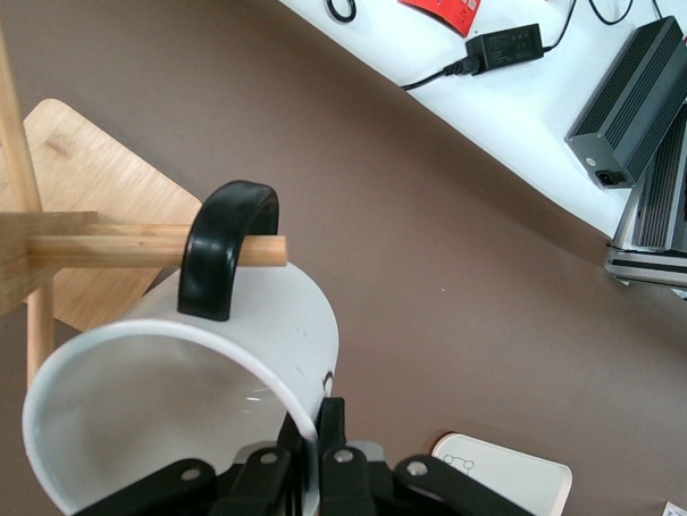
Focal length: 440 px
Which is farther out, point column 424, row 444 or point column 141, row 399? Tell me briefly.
That's point column 424, row 444.
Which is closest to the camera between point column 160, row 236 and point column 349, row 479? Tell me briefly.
Point column 349, row 479.
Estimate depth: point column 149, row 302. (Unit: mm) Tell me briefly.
137 mm, roughly.
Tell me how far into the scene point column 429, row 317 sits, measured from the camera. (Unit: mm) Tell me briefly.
Estimated at 576 mm.
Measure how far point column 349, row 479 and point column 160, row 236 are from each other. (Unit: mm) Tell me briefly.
roughly 87 mm
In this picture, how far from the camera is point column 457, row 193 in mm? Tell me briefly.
576 mm.
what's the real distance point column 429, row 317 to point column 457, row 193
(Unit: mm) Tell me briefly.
Estimated: 166 mm.
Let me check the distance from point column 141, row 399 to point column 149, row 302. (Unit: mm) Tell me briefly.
Just about 63 mm.
